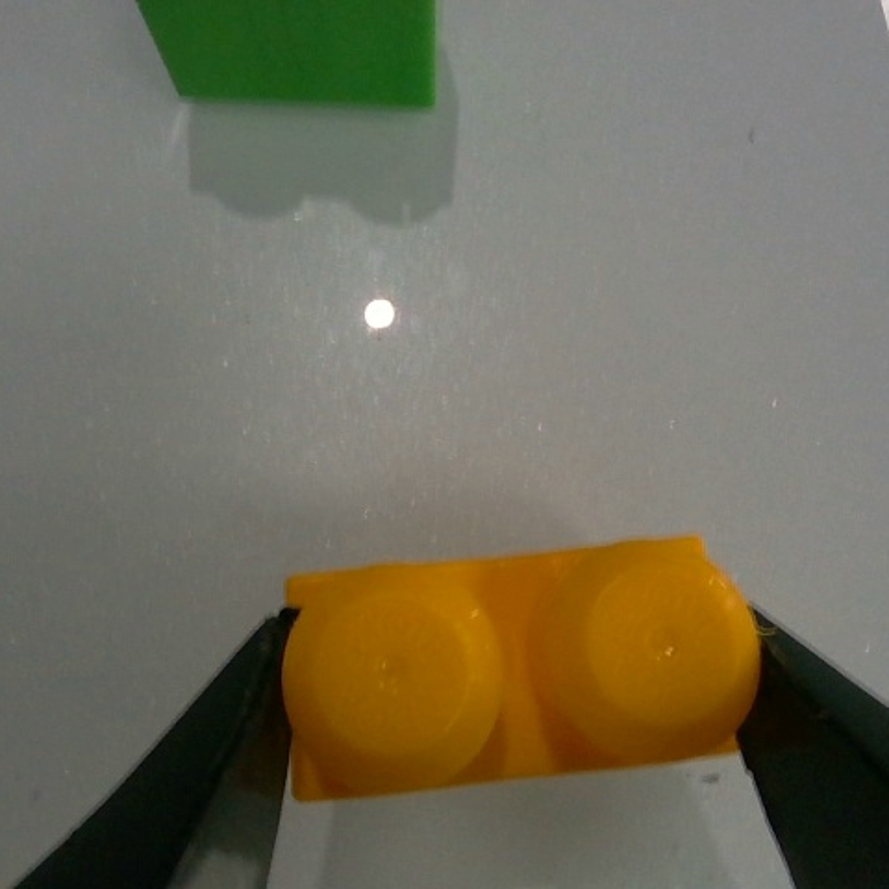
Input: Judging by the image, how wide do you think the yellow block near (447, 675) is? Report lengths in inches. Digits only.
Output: 1.0
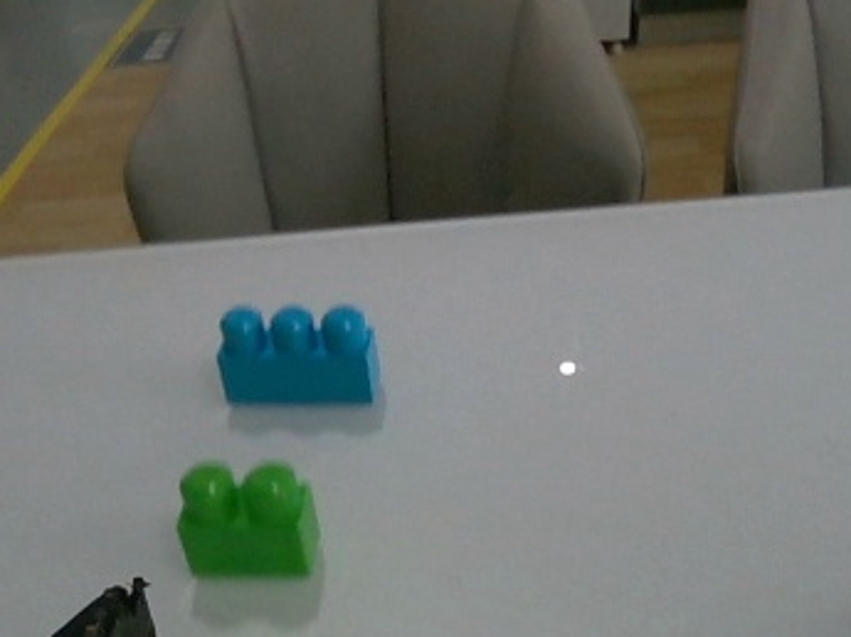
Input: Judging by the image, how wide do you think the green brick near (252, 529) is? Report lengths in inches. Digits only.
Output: 2.6
